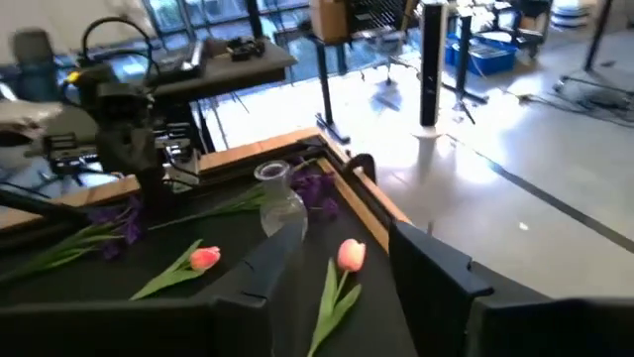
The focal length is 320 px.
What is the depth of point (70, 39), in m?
2.523
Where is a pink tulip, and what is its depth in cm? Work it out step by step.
Position in the image: (205, 256)
Edge pixels: (189, 261), (220, 256)
Span in the image = √((220 − 189)² + (261 − 256)²) = 31 px
Actual span ≈ 4.6 cm
Distance = focal length × actual span ÷ span in the image = 320 × 4.6 ÷ 31 = 47.5 cm
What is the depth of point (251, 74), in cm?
96.7
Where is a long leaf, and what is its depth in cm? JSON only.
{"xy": [329, 323], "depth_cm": 39.9}
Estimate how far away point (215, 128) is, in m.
3.026
